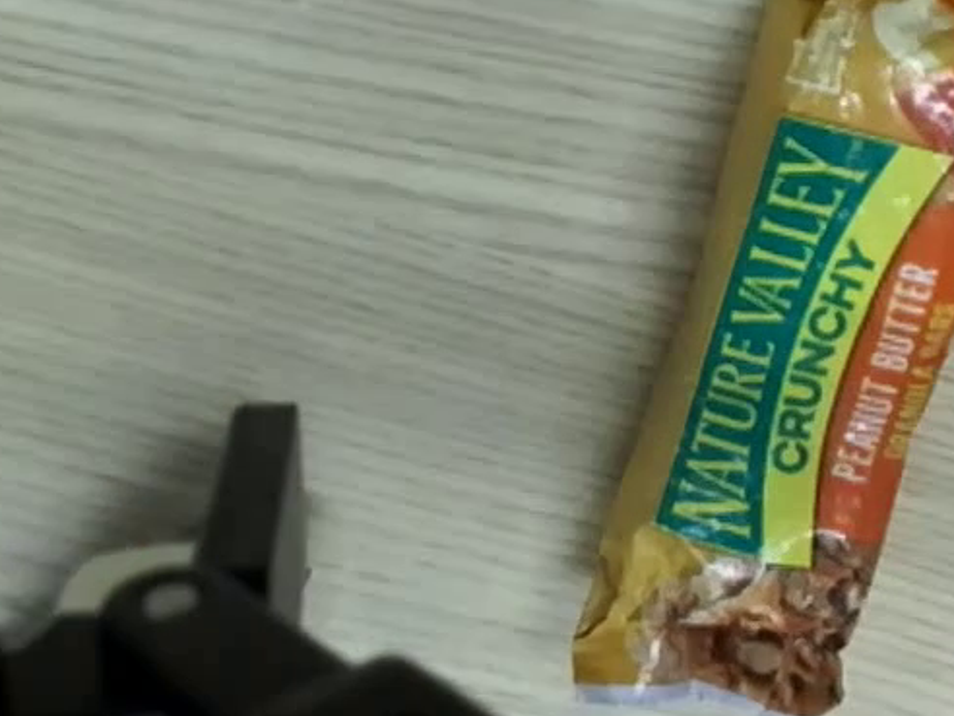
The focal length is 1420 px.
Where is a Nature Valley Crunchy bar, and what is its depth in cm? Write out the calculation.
Location: (910, 61)
Edges: (694, 281), (936, 372)
Span in the image = √((936 - 694)² + (372 - 281)²) = 259 px
Actual span ≈ 3.7 cm
Depth = focal length · actual span / span in the image = 1420 · 3.7 / 259 = 20.3 cm
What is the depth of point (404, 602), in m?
0.251
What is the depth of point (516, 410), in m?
0.241
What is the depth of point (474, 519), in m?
0.247
